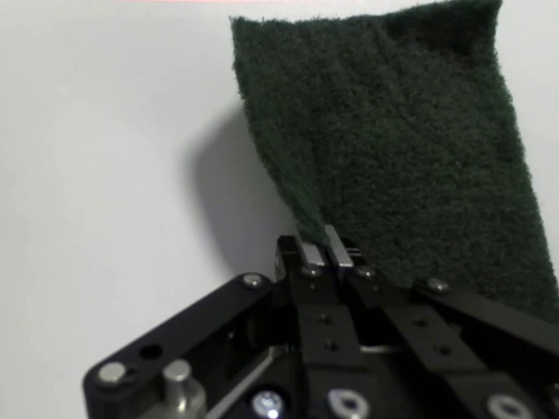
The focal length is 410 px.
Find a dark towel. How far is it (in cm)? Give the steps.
Location: (408, 143)
Edges: (281, 196), (522, 146)
Apparent size = sqrt((522 - 281)^2 + (196 - 146)^2) = 246 px
Real size: about 9.9 cm
Depth = focal length * real size / apparent size = 410 * 9.9 / 246 = 16.5 cm
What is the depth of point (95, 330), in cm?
18.9
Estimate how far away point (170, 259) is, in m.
0.19
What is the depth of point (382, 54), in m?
0.17
